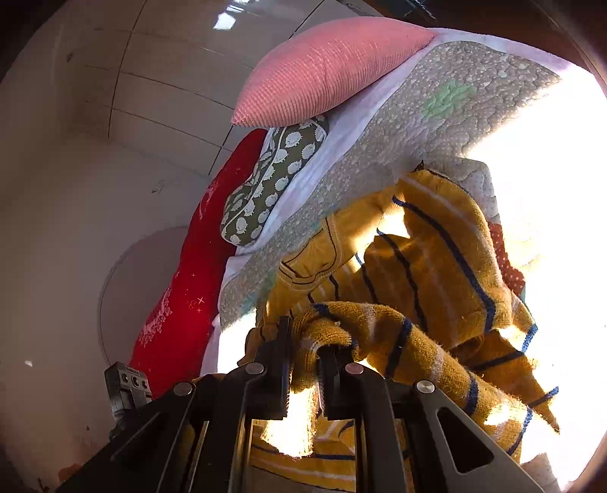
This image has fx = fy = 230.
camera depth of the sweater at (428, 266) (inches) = 5.8
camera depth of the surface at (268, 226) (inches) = 23.2
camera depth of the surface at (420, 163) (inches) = 8.1
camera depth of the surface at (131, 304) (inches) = 52.0
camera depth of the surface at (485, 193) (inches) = 5.4
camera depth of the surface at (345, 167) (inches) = 14.1
